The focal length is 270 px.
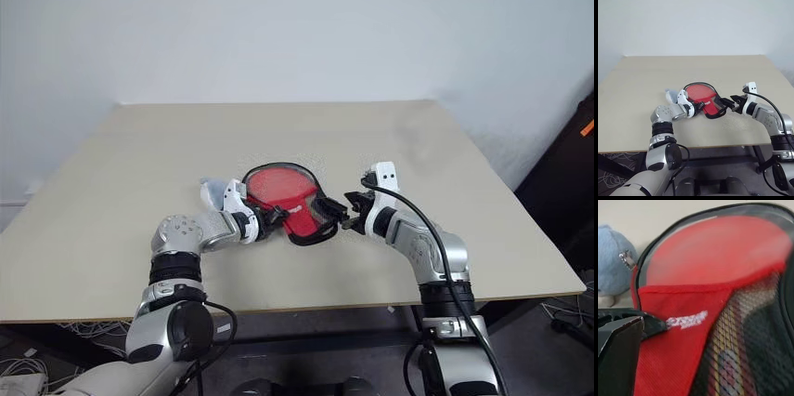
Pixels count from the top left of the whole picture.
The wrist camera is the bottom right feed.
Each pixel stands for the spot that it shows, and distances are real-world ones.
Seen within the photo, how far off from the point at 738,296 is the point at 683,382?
0.230 feet

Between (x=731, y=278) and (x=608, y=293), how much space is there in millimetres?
154

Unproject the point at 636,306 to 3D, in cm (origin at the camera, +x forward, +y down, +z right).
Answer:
(23.6, 0.7, -5.3)

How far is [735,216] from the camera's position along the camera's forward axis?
0.268 m

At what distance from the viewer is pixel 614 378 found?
0.074m

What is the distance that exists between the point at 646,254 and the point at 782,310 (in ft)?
0.580

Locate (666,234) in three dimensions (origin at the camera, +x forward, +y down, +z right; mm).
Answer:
(306, -74, -34)

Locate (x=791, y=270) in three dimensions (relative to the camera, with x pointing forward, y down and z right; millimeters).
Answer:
(200, -21, 73)

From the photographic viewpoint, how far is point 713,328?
183mm

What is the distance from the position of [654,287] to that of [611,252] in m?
0.068

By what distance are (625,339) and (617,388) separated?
0.051 ft

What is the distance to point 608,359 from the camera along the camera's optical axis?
2.81 inches

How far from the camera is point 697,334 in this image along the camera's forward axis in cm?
18.5

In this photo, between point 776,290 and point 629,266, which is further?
point 629,266

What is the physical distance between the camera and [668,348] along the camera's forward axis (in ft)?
0.607

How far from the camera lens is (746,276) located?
0.672 ft

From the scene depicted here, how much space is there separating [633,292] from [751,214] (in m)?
0.136

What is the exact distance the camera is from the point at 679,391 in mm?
160

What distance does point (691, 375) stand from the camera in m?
0.164
